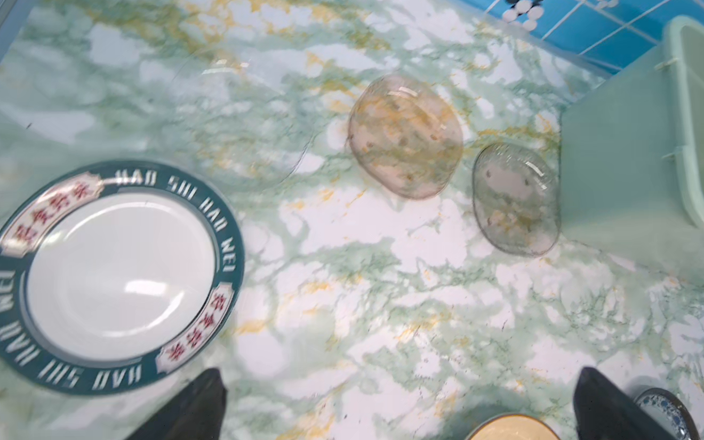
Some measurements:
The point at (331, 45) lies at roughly 44.7 centimetres from the camera.
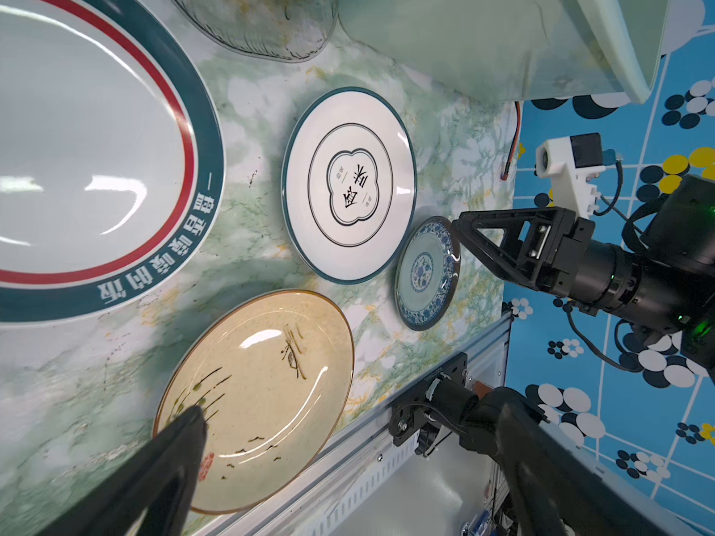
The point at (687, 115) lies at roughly 48.4 centimetres from the camera.
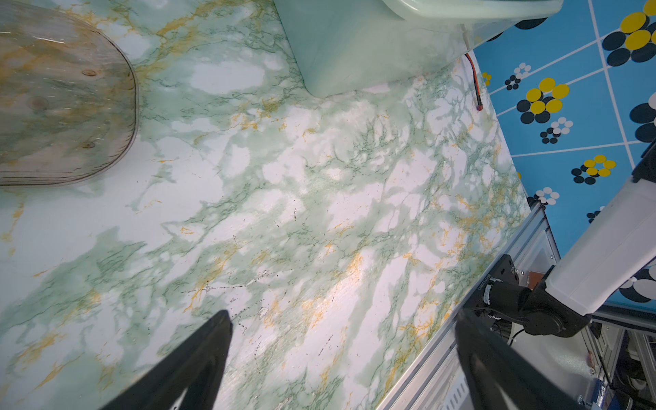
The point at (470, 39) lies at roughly 32.4 centimetres from the camera.
